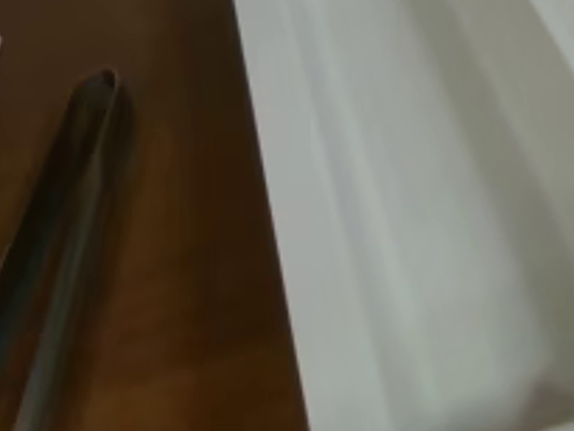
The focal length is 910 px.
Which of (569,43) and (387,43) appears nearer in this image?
(569,43)

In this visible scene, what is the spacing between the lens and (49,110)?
0.374m

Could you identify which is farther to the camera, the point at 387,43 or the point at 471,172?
the point at 387,43

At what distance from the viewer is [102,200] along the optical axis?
1.091ft

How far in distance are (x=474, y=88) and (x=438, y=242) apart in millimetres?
67

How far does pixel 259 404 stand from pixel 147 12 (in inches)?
8.09

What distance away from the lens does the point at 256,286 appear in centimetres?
28.9

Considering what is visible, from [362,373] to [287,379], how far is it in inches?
2.75

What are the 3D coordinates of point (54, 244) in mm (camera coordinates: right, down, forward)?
(-78, 9, 325)

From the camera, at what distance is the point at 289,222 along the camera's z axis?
23.0 centimetres

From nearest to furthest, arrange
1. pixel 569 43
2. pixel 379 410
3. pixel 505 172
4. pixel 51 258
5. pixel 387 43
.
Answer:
pixel 379 410
pixel 569 43
pixel 505 172
pixel 51 258
pixel 387 43

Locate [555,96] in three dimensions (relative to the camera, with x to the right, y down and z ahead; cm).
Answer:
(7.9, -3.5, 25.7)

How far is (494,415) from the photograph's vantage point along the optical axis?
23.8cm

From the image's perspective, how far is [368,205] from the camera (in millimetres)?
294

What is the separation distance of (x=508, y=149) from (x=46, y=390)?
160 millimetres

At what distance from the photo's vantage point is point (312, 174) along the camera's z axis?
24.0 centimetres

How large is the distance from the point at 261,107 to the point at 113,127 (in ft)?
0.360

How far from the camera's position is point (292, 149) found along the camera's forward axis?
247 mm

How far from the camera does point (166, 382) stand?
0.907ft

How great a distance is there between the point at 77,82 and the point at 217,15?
0.208 ft

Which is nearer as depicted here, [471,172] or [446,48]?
[471,172]

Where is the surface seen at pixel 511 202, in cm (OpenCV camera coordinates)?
(7.0, -0.4, 28.0)

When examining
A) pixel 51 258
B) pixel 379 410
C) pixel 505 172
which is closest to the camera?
pixel 379 410
